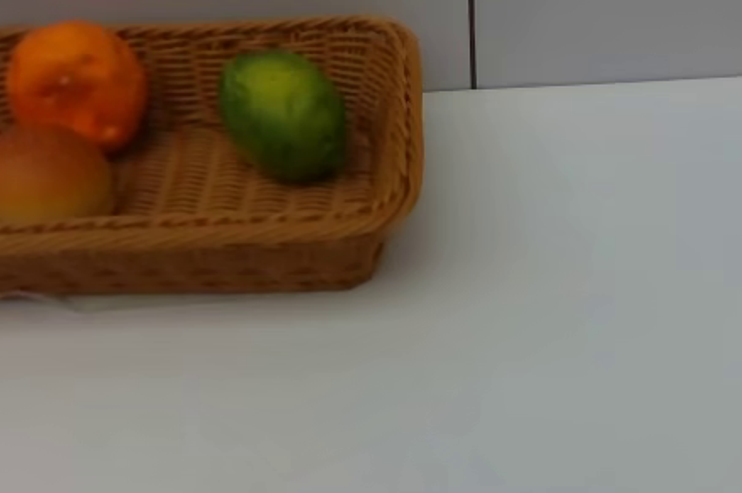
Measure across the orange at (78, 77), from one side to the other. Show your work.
Physical size ≈ 5.8 cm
Edges: (64, 125), (95, 25)
Size in pixels = √((95 − 64)² + (125 − 25)²) = 105 px
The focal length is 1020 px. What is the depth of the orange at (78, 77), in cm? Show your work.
Depth = focal length × physical size / size in pixels = 1020 × 5.8 / 105 = 56.3 cm
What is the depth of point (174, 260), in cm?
50.3
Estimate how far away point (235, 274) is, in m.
0.517
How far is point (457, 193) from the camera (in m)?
0.595
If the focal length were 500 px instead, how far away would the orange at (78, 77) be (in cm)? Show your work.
Depth = focal length × physical size / size in pixels = 500 × 5.8 / 105 = 27.6 cm
